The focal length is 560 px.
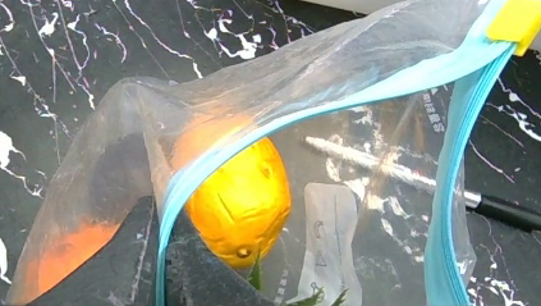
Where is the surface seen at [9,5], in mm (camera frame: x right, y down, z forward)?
(-199, -113, 394)

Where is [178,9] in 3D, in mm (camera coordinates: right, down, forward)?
(-71, -110, 419)

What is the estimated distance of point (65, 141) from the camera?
36.4cm

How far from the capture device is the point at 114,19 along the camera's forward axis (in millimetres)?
406

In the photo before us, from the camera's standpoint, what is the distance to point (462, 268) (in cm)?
38.3

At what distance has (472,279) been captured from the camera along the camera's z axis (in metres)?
0.384

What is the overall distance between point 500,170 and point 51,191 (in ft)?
1.013

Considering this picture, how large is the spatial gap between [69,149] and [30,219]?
2.12 inches

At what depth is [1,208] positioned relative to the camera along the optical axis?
1.115 feet

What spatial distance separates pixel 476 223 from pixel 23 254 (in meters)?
0.299

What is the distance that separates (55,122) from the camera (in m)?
0.368

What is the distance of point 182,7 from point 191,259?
13.69 inches

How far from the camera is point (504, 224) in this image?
403mm

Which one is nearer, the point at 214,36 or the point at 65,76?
the point at 65,76

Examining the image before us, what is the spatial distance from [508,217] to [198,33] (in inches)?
9.76

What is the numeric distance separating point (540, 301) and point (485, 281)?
0.036 metres

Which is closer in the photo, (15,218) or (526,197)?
(15,218)

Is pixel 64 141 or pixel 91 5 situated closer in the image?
pixel 64 141

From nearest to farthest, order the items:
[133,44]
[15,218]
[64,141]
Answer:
[15,218]
[64,141]
[133,44]

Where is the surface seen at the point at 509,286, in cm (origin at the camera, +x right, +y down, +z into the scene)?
(15.0, 8.5, 38.7)

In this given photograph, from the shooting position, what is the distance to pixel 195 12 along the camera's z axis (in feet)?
1.382

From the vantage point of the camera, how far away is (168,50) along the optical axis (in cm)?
40.5

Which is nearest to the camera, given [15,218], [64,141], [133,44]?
[15,218]
